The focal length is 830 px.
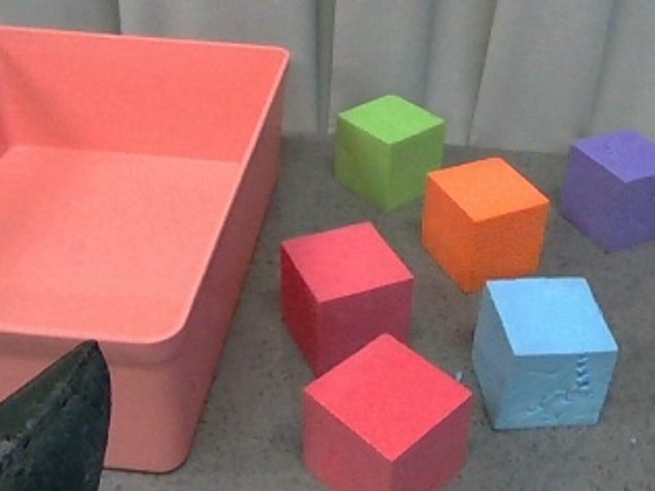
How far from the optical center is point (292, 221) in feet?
2.068

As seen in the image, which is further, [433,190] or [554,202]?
[554,202]

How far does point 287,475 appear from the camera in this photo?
434 mm

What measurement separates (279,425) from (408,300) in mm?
102

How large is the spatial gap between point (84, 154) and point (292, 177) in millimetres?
174

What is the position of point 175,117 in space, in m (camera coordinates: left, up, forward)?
(0.121, 0.103, 0.670)

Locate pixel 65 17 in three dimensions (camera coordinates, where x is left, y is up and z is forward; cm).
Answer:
(22.4, 19.6, 71.9)

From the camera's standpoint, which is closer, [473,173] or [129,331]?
[129,331]

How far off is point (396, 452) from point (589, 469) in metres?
0.130

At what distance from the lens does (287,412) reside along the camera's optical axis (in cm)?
46.9

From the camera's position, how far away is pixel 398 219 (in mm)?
634

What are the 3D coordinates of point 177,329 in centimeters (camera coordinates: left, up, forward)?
(6.5, -3.7, 36.9)

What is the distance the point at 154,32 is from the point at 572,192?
373 millimetres

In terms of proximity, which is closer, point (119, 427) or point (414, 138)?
point (119, 427)

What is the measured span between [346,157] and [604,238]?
206mm

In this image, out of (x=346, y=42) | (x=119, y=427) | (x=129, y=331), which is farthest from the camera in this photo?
(x=346, y=42)

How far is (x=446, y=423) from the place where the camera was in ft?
1.296

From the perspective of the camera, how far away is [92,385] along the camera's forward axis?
0.096 m

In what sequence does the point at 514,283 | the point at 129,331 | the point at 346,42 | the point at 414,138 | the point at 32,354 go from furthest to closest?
the point at 346,42, the point at 414,138, the point at 129,331, the point at 514,283, the point at 32,354

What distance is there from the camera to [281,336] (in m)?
0.521

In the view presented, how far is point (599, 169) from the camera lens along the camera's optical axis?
0.591 meters

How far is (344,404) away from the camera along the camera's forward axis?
0.396 meters

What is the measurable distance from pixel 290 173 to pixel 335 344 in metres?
0.242
